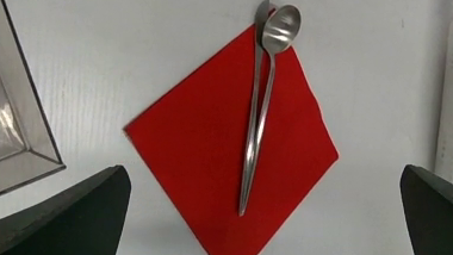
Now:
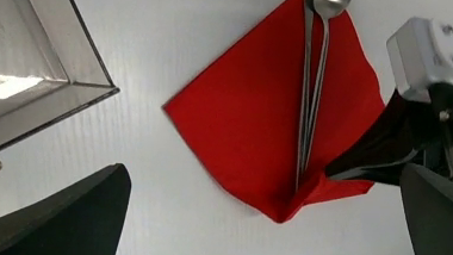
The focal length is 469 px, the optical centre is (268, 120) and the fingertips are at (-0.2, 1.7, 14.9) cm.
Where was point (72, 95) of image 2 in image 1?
[26, 163]
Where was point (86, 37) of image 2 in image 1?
[41, 115]
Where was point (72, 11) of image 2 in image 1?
[32, 93]
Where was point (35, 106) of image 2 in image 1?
out of view
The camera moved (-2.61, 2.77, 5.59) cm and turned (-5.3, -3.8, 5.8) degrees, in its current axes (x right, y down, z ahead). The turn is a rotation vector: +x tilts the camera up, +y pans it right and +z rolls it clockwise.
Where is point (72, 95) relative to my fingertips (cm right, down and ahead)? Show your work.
Match in image 1: (26, 163)
Lens distortion: small
With the camera's turn undone = (26, 163) rotated by (5.3, 3.8, -5.8) degrees = (69, 141)
Parallax in y = 141 - 95 = 46 px
Pixels from centre = 141 - 120 = 21 px
Depth = (focal length * move down - pixels from centre * move ahead) / parallax = (469 * 2.77 - 21 * 5.59) / 46 = (1299.13 - 117.39) / 46 = 1181.74 / 46 = 25.7 cm
Right of the camera = (x - centre x) * depth / focal length = (72 - 268) * 25.7 / 469 = -10.7 cm
Down from the camera = (y - centre y) * depth / focal length = (95 - 120) * 25.7 / 469 = -1.4 cm
Offset = (right, down, depth) - fingertips = (-10.7, -1.4, 25.7) - (-0.2, 1.7, 14.9) = (-10.5, -3.1, 10.8) cm
Between the fingers? no
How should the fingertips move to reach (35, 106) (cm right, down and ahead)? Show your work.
Match in image 1: out of view, so can't triangulate
Depth ~ 25.6 cm
Right of the camera ~ -12.9 cm
Down from the camera ~ -0.8 cm
Offset = (right, down, depth) - fingertips = (-12.9, -0.8, 25.6) - (-0.2, 1.7, 14.9) = (-12.7, -2.5, 10.7) cm
Between the fingers? no
